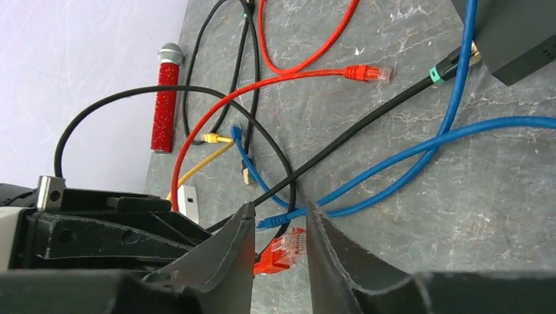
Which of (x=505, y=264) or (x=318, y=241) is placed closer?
(x=318, y=241)

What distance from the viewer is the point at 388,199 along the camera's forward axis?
0.876ft

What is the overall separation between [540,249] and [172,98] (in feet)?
2.14

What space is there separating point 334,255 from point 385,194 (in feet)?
0.63

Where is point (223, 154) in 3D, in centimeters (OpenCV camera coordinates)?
(-8.0, -0.4, 51.3)

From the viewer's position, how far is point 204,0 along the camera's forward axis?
0.70m

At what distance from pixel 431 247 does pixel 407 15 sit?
0.19m

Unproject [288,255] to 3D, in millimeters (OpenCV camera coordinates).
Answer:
(5, 47, 161)

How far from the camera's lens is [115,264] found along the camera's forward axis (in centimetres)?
19.6

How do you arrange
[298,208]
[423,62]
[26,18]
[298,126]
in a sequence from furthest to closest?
[26,18] → [298,126] → [298,208] → [423,62]

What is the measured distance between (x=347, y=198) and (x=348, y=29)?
166 mm

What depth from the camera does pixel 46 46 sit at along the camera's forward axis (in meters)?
0.73

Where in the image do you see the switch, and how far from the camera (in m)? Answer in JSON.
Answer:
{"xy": [539, 8], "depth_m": 0.184}

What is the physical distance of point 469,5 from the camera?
0.663ft

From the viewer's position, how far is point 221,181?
0.50 m

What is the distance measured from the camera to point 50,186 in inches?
7.44

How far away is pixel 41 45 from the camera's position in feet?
2.37

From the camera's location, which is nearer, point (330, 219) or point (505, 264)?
point (505, 264)
